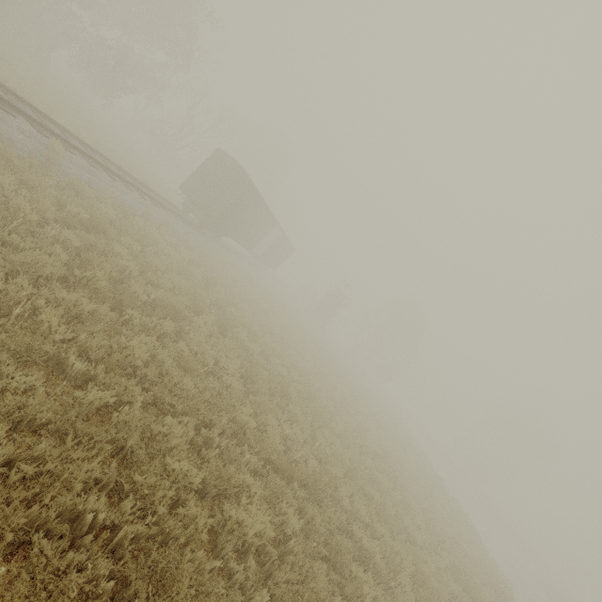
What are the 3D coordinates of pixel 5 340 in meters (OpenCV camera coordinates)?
(-3.82, 0.52, 3.88)

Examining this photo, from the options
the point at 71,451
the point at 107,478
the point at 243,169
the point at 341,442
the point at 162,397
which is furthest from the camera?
the point at 243,169

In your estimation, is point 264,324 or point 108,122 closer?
point 264,324

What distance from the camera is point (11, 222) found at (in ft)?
19.2

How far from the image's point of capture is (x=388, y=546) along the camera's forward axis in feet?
25.5

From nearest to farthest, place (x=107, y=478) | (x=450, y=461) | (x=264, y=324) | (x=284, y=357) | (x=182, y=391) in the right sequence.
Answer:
(x=107, y=478) < (x=182, y=391) < (x=284, y=357) < (x=264, y=324) < (x=450, y=461)

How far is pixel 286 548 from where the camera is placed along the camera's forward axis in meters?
5.03

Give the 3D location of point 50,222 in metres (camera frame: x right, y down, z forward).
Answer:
(-5.55, -1.74, 6.66)

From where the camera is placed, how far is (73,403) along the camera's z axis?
13.0ft

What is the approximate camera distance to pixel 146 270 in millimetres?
8766

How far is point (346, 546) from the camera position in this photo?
19.3ft

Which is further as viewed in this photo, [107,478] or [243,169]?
[243,169]

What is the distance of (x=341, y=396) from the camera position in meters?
18.1

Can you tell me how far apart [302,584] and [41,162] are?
39.4ft

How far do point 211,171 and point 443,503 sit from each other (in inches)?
989

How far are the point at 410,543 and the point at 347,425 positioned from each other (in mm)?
4970

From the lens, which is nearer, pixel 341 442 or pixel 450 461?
pixel 341 442

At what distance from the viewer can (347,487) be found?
762cm

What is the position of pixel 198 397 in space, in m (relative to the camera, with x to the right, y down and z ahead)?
(-2.07, 1.96, 6.12)

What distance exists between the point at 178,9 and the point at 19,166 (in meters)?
24.9
